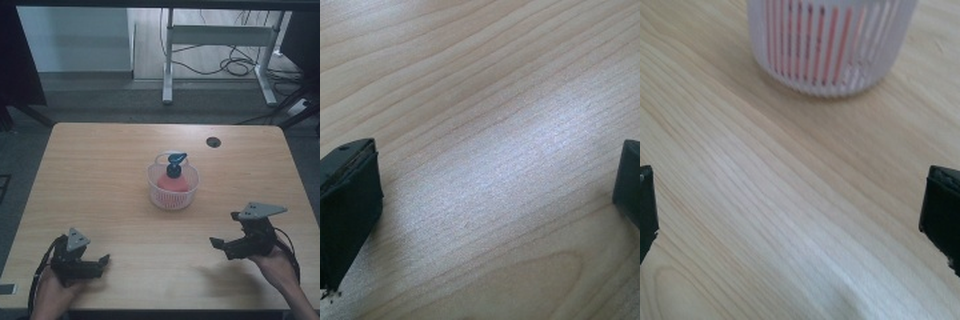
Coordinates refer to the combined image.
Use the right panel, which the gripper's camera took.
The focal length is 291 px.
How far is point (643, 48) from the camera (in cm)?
29.2
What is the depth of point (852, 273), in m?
0.16
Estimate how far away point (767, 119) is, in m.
0.22
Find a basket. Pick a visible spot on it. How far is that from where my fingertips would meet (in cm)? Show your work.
Where the fingertips would meet: pixel (785, 176), depth ≈ 11.2 cm
Basket: pixel (829, 42), depth ≈ 18.1 cm
Forward = object depth − fingertip depth = 18.1 − 11.2 = 6.9 cm
Right of the fingertips ≈ 3.4 cm
Down from the fingertips ≈ -8.0 cm
Distance = √(forward² + right² + down²) = √(6.9² + 3.4² + (-8.0)²) = 11.1 cm
